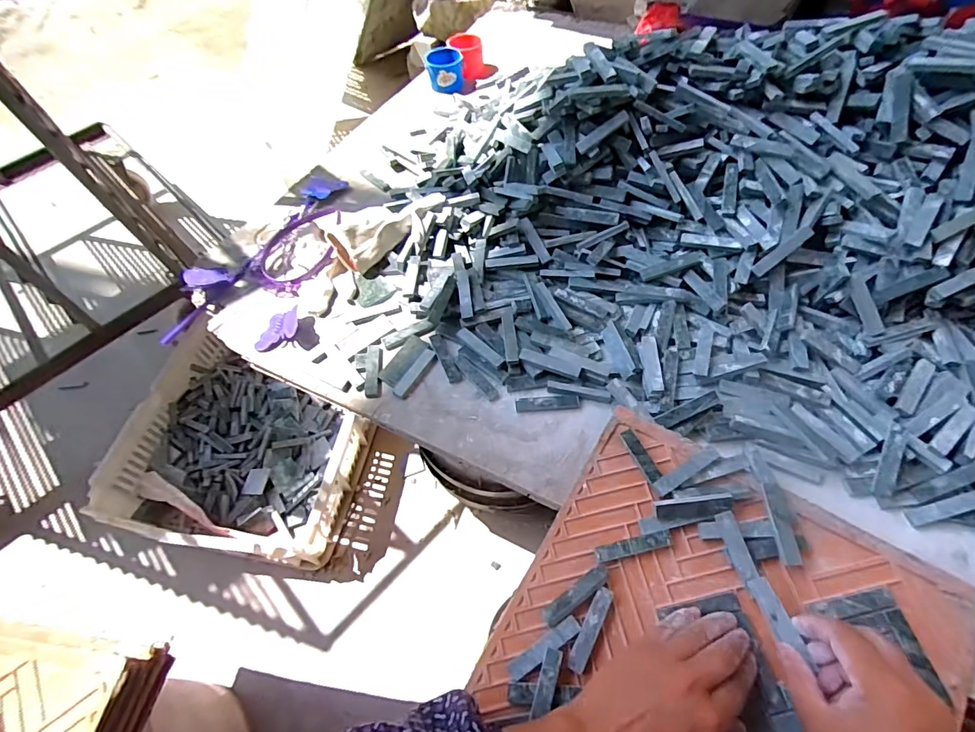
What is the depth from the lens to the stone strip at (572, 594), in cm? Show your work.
Edges: (545, 622), (606, 569)
Actual size across the view ≈ 6.6 cm
Size in pixels = √((606 - 545)² + (622 - 569)²) = 81 px
Focal length ≈ 470 px
Depth = focal length · actual size / size in pixels = 470 · 6.6 / 81 = 38.3 cm
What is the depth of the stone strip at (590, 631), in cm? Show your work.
Edges: (607, 588), (572, 672)
Actual size across the view ≈ 7.1 cm
Size in pixels = √((607 - 572)² + (672 - 588)²) = 91 px
Depth = focal length · actual size / size in pixels = 470 · 7.1 / 91 = 36.7 cm
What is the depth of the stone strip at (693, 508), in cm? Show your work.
Edges: (654, 511), (733, 502)
Actual size across the view ≈ 6.7 cm
Size in pixels = √((733 - 654)² + (511 - 502)²) = 80 px
Depth = focal length · actual size / size in pixels = 470 · 6.7 / 80 = 39.4 cm
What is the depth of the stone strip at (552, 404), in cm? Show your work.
Edges: (515, 406), (580, 401)
Actual size across the view ≈ 6.6 cm
Size in pixels = √((580 - 515)² + (406 - 401)²) = 65 px
Depth = focal length · actual size / size in pixels = 470 · 6.6 / 65 = 47.7 cm
